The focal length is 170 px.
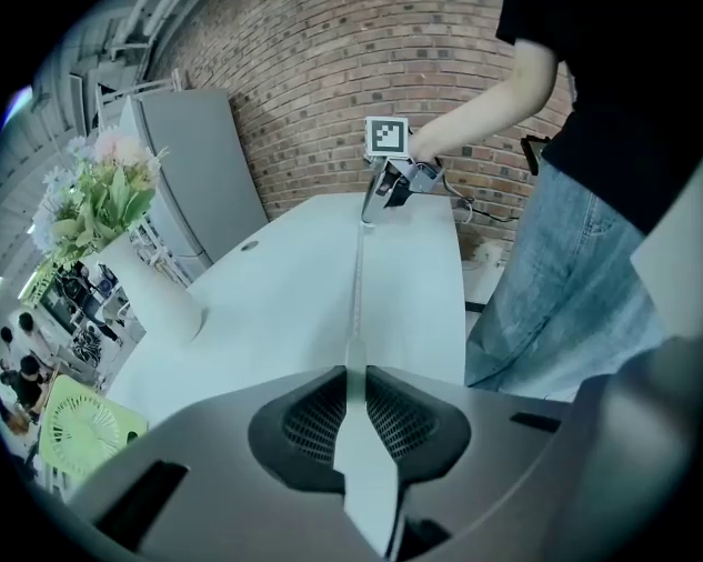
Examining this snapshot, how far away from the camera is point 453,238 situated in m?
0.325

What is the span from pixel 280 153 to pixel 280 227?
2.057ft

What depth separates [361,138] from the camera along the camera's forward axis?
0.631 metres

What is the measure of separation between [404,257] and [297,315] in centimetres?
21.1

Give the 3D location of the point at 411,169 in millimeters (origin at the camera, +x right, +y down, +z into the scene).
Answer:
(99, -187, 242)

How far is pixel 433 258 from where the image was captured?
28.5 centimetres

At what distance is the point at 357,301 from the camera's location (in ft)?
0.787

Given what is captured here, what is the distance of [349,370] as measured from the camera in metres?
0.102

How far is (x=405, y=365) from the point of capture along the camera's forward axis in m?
0.162

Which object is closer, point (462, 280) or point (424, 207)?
point (462, 280)

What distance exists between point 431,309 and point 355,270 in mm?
142

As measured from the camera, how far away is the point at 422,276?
257 mm

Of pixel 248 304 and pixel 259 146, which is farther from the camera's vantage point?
pixel 259 146

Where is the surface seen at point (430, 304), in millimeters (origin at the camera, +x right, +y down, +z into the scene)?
(107, 32, 214)

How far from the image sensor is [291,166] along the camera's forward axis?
823 mm

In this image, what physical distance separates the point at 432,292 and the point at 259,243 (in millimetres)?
468

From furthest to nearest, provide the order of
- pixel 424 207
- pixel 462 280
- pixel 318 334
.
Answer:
pixel 424 207
pixel 462 280
pixel 318 334

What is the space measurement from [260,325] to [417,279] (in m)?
0.252

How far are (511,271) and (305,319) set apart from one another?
426mm

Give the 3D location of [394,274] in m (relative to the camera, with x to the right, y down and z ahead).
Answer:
(0.071, -0.010, 0.269)

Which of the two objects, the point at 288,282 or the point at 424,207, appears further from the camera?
the point at 424,207

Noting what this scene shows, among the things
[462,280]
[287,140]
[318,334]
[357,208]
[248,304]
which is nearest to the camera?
[318,334]

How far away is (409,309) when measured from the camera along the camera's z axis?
0.707 feet
